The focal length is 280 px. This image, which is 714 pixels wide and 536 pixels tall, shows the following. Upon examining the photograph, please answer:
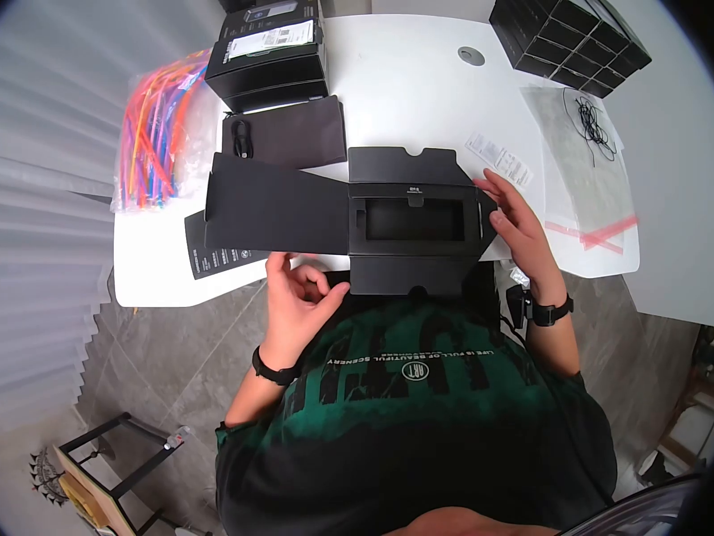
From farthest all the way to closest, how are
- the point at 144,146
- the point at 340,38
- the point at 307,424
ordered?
the point at 340,38
the point at 144,146
the point at 307,424

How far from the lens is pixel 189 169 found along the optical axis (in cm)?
39.5

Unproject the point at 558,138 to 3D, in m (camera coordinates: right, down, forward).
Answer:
(0.404, -0.253, 0.388)

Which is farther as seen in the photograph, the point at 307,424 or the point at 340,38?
the point at 340,38

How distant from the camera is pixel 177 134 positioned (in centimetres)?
39.0

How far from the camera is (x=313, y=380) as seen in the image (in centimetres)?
27.2

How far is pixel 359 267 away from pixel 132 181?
17.92 inches

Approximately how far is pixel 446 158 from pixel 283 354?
0.338 m

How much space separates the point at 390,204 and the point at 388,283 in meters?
0.130

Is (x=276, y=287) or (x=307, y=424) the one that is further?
(x=276, y=287)

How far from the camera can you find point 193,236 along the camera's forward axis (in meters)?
0.353

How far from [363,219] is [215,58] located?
0.354 m

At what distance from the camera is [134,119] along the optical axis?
341 millimetres

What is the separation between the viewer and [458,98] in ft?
1.317

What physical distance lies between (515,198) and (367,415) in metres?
0.303

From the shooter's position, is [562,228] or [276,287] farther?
[562,228]

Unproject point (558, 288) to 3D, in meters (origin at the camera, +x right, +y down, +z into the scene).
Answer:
(0.278, 0.027, 0.303)

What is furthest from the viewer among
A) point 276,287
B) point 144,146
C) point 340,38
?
point 340,38

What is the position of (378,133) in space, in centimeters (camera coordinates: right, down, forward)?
(3.8, -21.7, 40.7)

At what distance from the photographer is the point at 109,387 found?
3.617 feet

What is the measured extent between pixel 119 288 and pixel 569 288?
174.4cm

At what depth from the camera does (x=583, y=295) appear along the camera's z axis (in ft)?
3.529

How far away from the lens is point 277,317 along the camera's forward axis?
325mm
